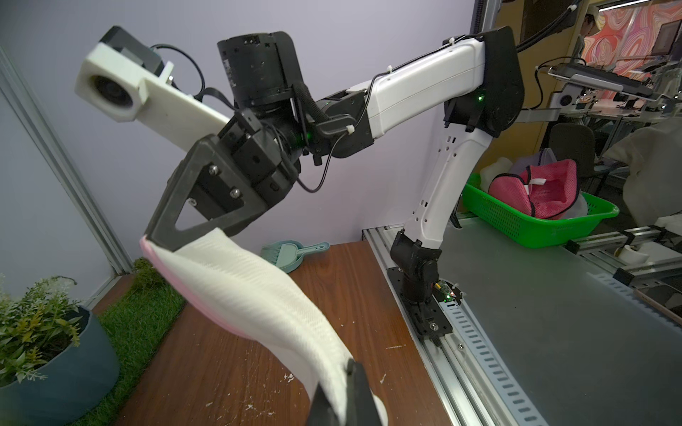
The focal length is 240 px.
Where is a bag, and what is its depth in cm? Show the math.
Position in the image: (536, 192)
Edges: (530, 165), (538, 218)
Size in pixels = sqrt((538 - 530)^2 + (218 - 165)^2) = 54 px
True size: about 13.4 cm
Distance = focal length * true size / size in pixels = 240 * 13.4 / 54 = 59.6 cm
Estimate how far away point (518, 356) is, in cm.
40.8
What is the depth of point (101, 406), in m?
0.37
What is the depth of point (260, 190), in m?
0.20
